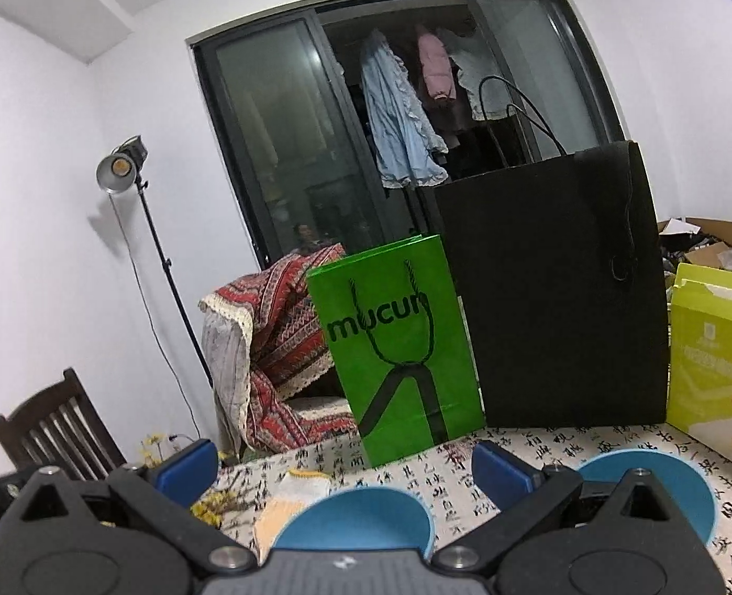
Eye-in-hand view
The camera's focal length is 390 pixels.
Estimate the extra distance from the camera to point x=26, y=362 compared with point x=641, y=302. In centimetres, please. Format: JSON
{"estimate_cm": 47.8}

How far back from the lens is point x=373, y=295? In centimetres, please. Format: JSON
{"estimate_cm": 46.8}

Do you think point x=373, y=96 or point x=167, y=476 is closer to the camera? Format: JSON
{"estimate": "point x=167, y=476"}

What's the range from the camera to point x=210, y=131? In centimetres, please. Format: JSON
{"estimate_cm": 172.1}

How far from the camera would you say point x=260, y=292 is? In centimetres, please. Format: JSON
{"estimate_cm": 102.4}

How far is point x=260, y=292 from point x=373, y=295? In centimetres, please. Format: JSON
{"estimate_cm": 62.8}

